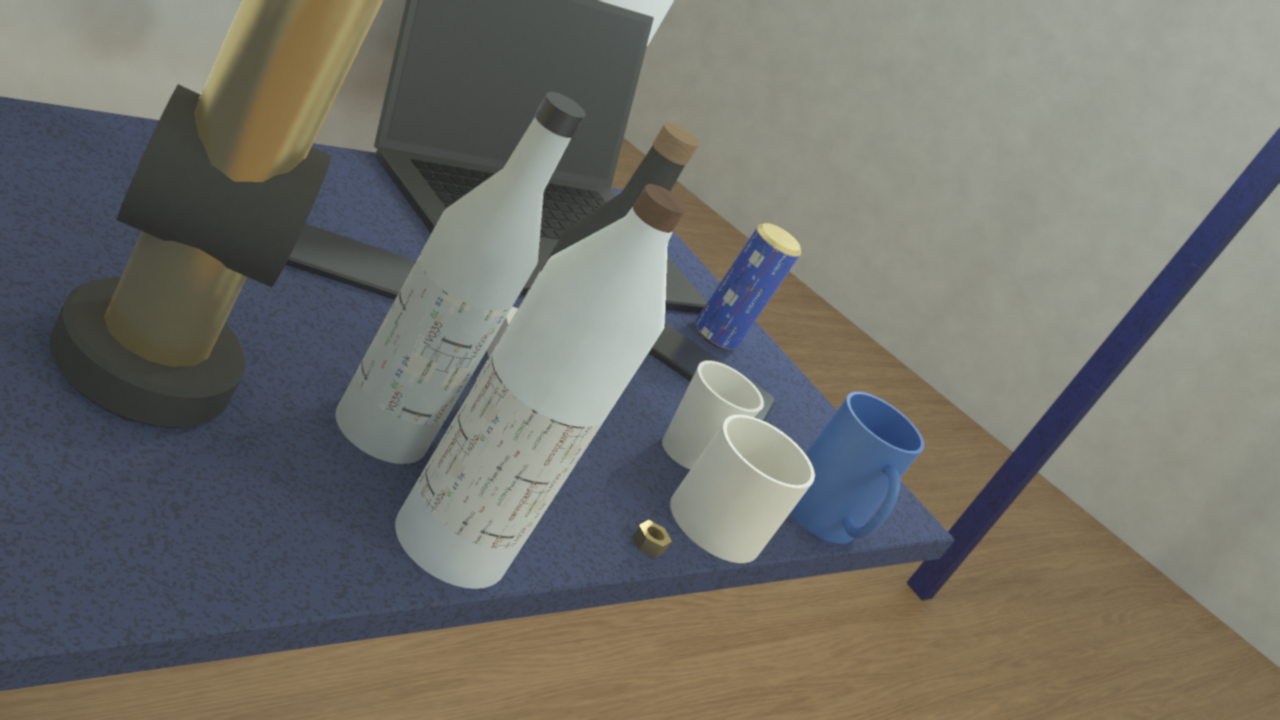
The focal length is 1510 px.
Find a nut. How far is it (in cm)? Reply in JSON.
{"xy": [651, 539], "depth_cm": 120.8}
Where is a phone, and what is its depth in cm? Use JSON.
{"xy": [350, 262], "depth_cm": 132.2}
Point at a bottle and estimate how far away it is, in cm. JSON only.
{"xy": [542, 397], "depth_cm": 98.2}
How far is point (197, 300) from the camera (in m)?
1.00
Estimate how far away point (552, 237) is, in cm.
156.7
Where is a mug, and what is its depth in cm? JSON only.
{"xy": [738, 492], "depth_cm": 123.7}
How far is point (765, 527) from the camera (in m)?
1.26
